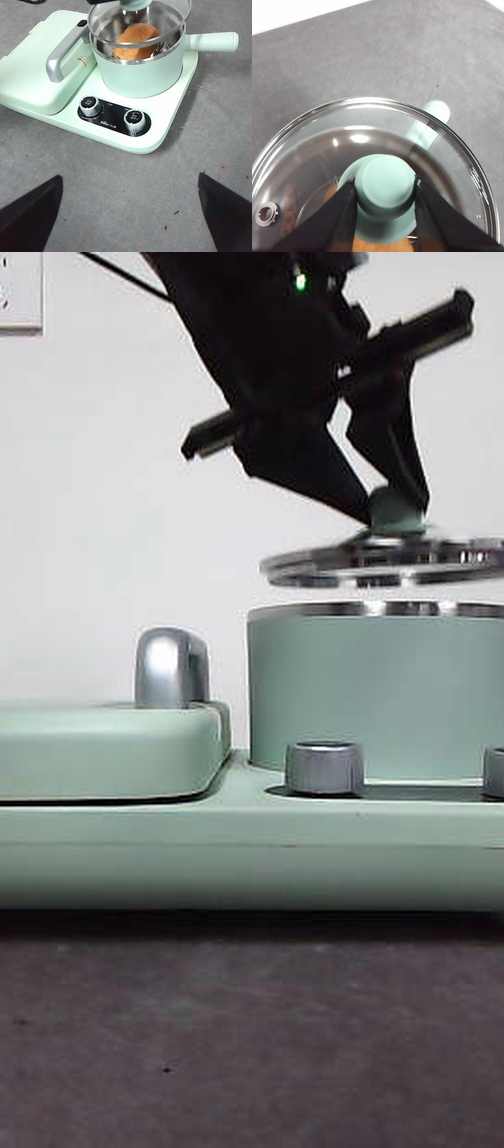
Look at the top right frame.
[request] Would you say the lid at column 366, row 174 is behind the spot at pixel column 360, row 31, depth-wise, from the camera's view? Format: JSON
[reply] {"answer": false}
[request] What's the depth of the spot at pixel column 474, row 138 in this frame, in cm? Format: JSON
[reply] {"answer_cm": 39.5}
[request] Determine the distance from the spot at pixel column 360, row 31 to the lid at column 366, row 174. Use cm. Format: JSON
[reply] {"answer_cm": 44.9}
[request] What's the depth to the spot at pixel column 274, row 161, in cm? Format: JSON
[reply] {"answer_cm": 15.7}
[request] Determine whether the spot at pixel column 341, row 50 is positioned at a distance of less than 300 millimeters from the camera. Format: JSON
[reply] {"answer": false}
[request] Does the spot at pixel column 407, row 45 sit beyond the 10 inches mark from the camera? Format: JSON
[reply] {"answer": true}
